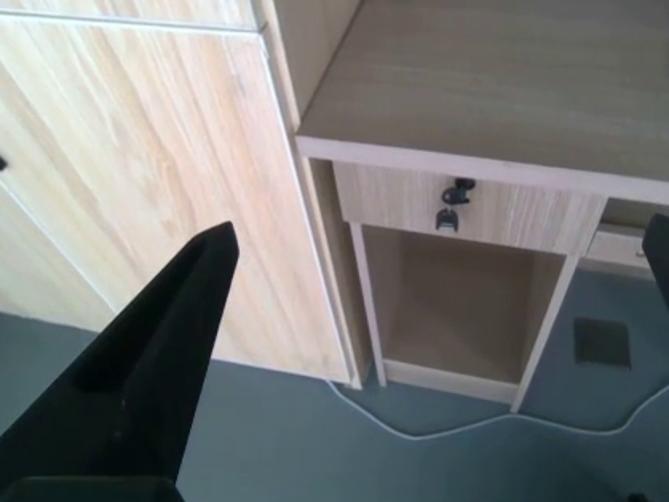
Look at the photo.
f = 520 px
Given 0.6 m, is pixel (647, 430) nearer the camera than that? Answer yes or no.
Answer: no
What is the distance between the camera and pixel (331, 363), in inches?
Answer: 38.4 in
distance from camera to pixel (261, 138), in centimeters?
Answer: 56.6 cm
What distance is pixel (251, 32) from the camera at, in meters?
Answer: 0.469 m
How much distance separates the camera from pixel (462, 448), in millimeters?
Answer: 1009 mm
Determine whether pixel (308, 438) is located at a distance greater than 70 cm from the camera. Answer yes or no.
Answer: yes
